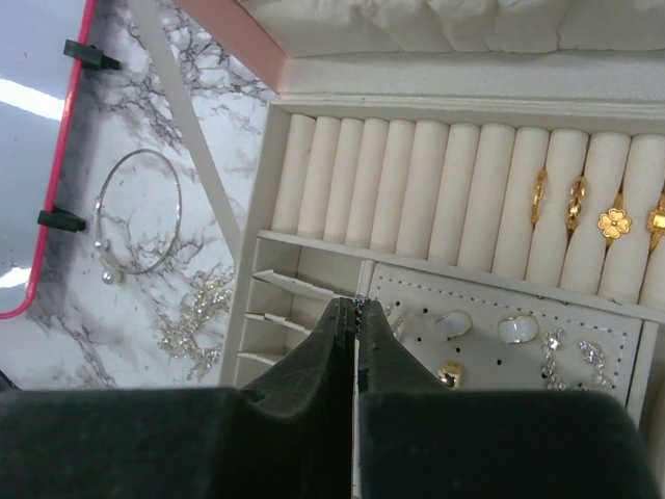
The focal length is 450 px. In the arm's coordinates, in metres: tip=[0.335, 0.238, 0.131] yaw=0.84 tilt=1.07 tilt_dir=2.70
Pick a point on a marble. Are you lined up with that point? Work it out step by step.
Marble: pixel (80, 343)
Spot straight below the gripper: (408, 309)
Offset right in the image ≈ -0.366 m
Offset up in the image ≈ -0.031 m
Image right, in the arm's axes = (cos(yaw), sin(yaw)) = (cos(0.84), sin(0.84)) = (0.667, 0.745)
Image up, in the arm's axes = (-sin(yaw), cos(yaw)) = (-0.745, 0.667)
Move = offset right × image right + offset up × image up = -0.366 × (0.667, 0.745) + (-0.031) × (-0.745, 0.667) = (-0.221, -0.293) m
Goal = tip + move = (0.335, 0.238) + (-0.221, -0.293) = (0.114, -0.055) m
Distance to move = √((-0.221)² + (-0.293)²) = 0.367 m
Lined up (within 0.02 m)? 0.367 ≥ 0.02, so no
